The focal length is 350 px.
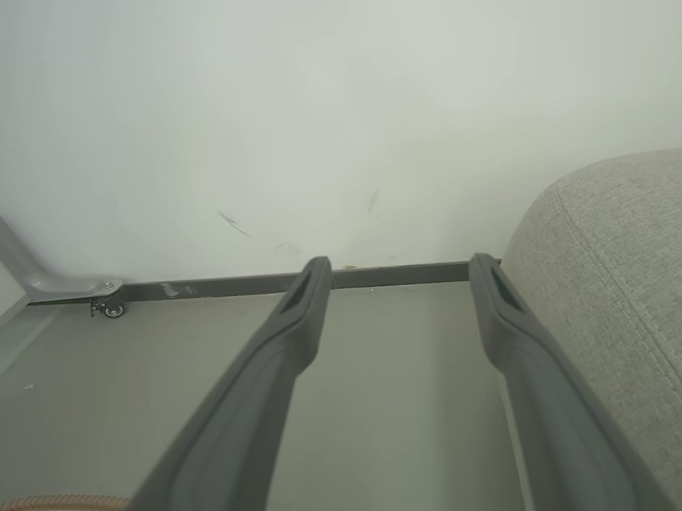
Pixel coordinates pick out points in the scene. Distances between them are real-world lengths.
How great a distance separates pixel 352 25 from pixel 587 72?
1.020 ft

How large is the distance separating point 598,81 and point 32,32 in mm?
781

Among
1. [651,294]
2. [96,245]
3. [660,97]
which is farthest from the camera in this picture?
[96,245]

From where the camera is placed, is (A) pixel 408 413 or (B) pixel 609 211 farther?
(A) pixel 408 413

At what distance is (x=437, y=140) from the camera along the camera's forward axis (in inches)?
19.97

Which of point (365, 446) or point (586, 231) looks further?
point (365, 446)

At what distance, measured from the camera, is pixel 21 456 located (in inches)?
22.91

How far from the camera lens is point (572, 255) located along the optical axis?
0.705 feet

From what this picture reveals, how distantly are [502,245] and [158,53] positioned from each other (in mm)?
612

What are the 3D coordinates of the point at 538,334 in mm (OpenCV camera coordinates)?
(45, 18, 75)

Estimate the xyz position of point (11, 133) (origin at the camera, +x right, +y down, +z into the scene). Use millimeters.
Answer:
(-549, -203, 612)

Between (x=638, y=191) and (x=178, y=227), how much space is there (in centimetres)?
69.4

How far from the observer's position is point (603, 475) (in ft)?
0.16

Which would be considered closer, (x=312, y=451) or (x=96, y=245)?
(x=312, y=451)

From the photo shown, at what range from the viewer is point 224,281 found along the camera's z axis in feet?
2.50

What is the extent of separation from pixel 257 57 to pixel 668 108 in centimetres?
57.1

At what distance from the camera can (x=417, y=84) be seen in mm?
463

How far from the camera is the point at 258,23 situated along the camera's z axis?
0.45 m

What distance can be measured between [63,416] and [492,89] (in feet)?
2.81

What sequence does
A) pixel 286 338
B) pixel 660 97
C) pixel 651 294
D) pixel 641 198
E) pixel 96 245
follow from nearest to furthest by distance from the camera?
pixel 286 338 < pixel 651 294 < pixel 641 198 < pixel 660 97 < pixel 96 245

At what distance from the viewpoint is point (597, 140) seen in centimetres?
46.7

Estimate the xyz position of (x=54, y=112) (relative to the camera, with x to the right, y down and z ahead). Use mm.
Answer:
(-449, -225, 576)

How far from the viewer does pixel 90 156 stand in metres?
0.62
